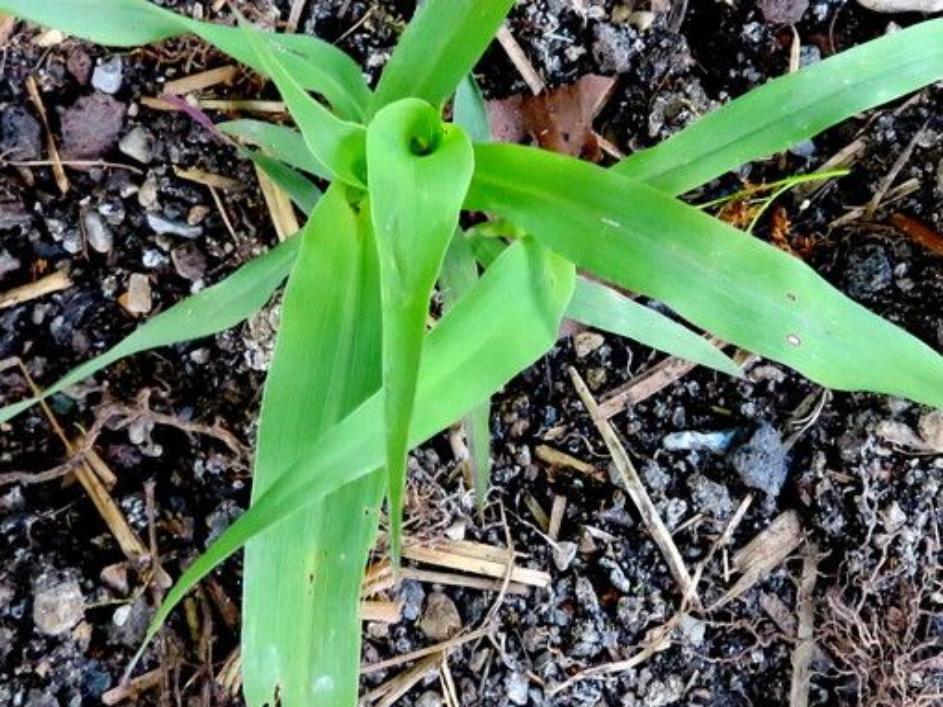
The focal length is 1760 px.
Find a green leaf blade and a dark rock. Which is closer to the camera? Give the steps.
Green leaf blade: pixel (325, 531), depth: about 39.1 cm
Dark rock: pixel (762, 461), depth: about 47.3 cm
Depths: 39.1 < 47.3
Closer: green leaf blade
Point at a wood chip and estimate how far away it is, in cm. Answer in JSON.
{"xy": [637, 494], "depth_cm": 47.4}
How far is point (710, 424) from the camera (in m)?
0.479
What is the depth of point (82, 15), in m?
0.391
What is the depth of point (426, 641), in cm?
46.7
